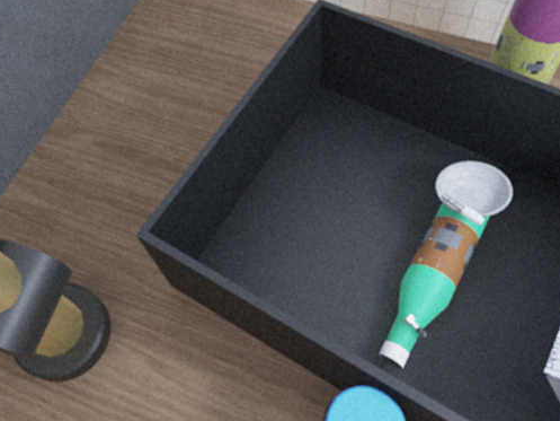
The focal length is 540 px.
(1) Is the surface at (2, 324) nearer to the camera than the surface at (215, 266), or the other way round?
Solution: The surface at (2, 324)
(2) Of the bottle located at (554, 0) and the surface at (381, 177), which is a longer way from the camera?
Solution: The surface at (381, 177)
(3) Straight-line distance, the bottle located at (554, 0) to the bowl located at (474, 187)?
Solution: 23.8 centimetres
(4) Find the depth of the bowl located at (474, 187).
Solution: 70.1 centimetres
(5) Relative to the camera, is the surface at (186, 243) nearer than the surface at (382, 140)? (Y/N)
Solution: Y
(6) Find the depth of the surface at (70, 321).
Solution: 64.1 centimetres
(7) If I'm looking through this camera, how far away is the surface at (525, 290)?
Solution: 70.3 centimetres
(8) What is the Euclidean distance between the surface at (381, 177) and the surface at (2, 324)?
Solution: 51.3 centimetres
